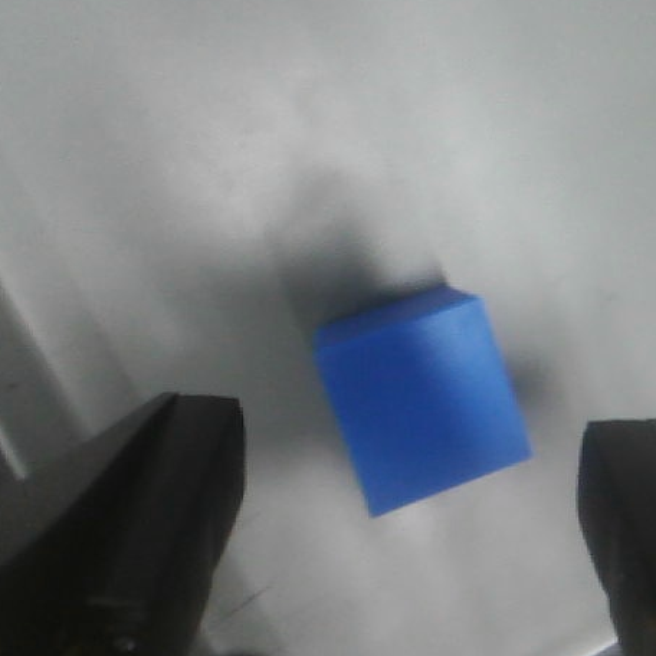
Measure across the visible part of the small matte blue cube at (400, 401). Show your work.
True span ≈ 3.5 cm
Edges: (340, 424), (502, 365)
Apparent span = √((502 − 340)² + (424 − 365)²) = 172 px
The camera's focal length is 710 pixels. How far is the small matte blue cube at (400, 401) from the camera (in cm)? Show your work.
Depth = focal length × true span ÷ apparent span = 710 × 3.5 ÷ 172 = 14.4 cm
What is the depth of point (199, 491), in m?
0.095
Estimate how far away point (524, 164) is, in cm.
17.8
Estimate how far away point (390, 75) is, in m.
0.170
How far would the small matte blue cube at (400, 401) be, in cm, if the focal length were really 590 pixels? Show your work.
Depth = focal length × true span ÷ apparent span = 590 × 3.5 ÷ 172 = 12.0 cm
